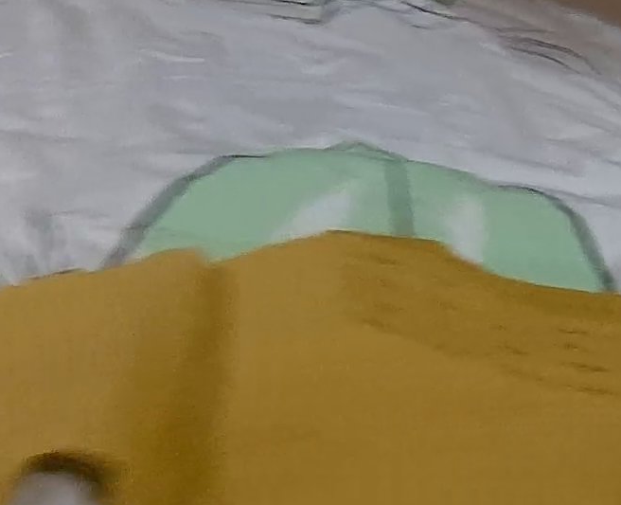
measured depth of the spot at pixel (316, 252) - 307 millimetres.
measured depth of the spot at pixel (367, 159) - 353 millimetres.
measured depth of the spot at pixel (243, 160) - 341 millimetres.
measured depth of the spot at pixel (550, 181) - 375 millimetres.
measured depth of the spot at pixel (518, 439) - 228 millimetres.
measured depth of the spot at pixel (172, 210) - 317 millimetres.
